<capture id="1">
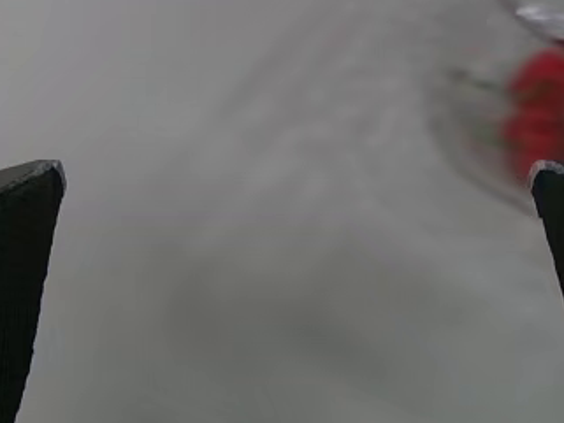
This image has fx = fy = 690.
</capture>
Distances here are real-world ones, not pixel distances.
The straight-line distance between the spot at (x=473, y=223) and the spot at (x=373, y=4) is 4.5 in.
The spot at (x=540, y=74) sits 12.0 in from the camera.
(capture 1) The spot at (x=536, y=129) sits 11.3 in from the camera.
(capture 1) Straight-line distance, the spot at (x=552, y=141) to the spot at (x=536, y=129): 0.3 in.
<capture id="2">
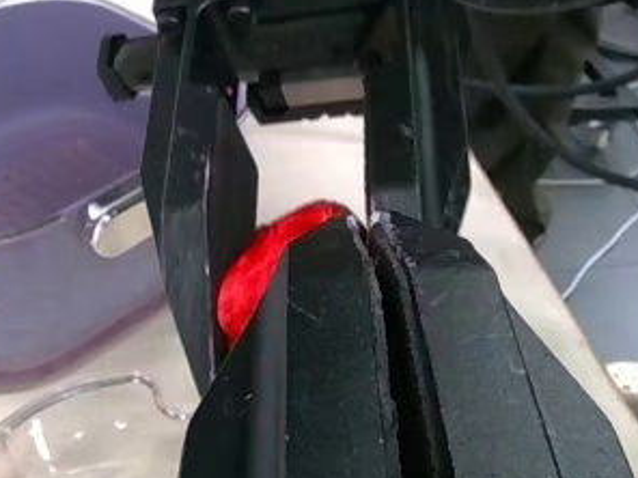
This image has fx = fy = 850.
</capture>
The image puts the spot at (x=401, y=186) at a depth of 5.1 in.
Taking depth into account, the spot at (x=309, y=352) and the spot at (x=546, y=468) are 0.8 in apart.
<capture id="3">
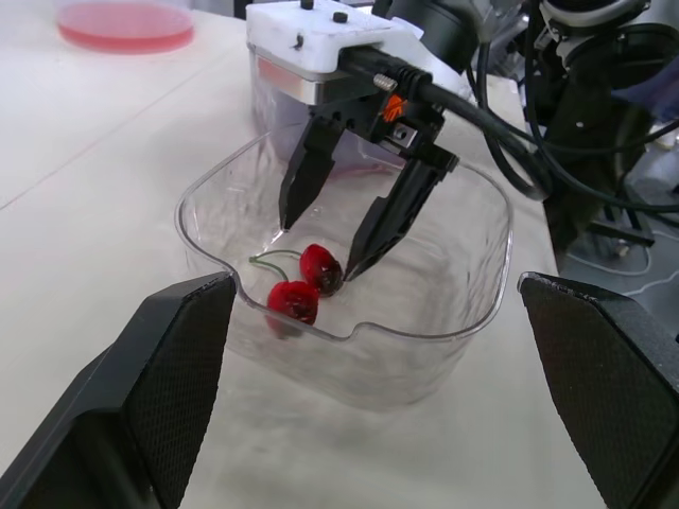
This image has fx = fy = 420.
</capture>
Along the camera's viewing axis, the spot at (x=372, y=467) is 7.6 in out.
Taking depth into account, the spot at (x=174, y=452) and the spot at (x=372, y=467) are 5.8 in apart.
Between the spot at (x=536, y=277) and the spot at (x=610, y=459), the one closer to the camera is the spot at (x=610, y=459).
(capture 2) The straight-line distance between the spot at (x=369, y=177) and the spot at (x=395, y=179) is 0.2 in.
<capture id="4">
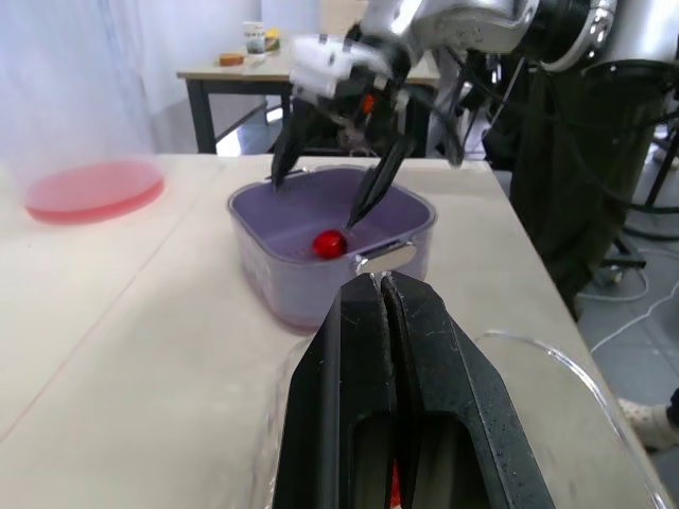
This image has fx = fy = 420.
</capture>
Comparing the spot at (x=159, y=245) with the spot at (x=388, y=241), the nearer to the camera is the spot at (x=388, y=241).
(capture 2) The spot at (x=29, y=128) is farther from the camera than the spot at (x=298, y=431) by 13.5 in.
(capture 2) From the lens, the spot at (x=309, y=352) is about 2.7 in away.
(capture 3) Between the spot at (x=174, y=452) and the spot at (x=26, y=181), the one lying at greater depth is the spot at (x=26, y=181).
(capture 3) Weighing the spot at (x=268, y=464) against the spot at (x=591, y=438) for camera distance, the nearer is the spot at (x=591, y=438).
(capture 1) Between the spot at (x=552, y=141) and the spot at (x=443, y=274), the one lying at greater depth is the spot at (x=552, y=141).
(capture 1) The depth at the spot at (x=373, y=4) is 12.2 in.
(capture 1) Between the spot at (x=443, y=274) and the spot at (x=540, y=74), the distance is 4.6 in.
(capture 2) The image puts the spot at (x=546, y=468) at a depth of 2.4 in.
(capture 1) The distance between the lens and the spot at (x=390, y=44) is 11.7 in.
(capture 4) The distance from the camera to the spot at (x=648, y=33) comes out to 11.8 in.
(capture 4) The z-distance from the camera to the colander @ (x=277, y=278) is 12.1 in.
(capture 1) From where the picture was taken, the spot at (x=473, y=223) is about 10.1 in away.
